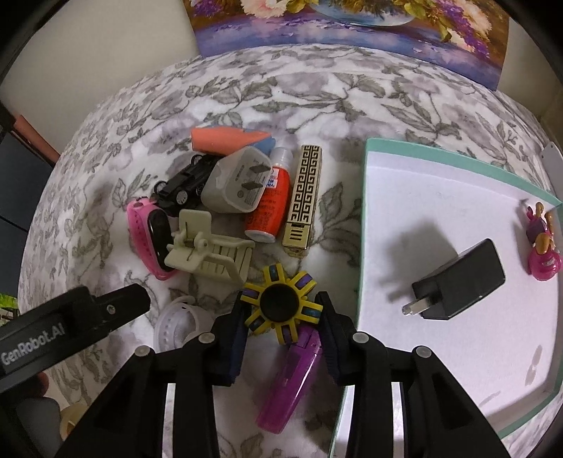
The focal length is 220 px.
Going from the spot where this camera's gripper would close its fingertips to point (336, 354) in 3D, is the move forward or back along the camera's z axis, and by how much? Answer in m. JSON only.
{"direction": "back", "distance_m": 0.058}

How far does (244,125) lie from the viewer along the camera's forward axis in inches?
7.59

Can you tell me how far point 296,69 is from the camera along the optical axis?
0.716 feet

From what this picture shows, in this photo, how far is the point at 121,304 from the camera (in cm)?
8.5

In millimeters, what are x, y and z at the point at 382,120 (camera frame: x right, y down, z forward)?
(100, -119, 169)

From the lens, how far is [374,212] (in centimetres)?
14.3

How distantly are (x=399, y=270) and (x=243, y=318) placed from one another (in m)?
0.10

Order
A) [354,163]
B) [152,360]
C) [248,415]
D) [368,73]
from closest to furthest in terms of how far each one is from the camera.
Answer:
[152,360] < [248,415] < [354,163] < [368,73]

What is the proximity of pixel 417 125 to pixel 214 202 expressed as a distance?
0.670ft

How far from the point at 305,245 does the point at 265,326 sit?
0.05 meters

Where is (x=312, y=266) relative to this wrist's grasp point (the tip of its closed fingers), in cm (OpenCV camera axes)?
(2.0, -2.0, 1.2)

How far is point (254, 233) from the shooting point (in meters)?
0.14

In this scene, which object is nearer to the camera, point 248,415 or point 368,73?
point 248,415

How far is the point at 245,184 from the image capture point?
0.13m

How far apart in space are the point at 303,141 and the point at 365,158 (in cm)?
7.0

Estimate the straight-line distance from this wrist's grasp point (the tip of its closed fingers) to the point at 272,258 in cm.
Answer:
3.2

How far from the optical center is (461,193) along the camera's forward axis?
0.435ft

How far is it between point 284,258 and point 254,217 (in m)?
0.03

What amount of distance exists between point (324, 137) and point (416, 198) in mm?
93

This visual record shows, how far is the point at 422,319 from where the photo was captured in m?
0.11

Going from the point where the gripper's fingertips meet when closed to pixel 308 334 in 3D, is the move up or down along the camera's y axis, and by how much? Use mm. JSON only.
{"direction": "down", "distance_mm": 18}

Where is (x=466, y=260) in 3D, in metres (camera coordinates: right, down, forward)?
(0.101, 0.010, 0.085)

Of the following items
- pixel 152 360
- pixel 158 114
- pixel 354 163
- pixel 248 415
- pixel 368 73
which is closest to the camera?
pixel 152 360

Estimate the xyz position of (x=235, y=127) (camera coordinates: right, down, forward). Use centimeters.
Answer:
(-4.6, -11.7, 19.5)

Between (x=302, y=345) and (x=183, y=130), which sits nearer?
(x=302, y=345)

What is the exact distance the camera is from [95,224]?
198mm

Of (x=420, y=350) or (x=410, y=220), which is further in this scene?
(x=410, y=220)
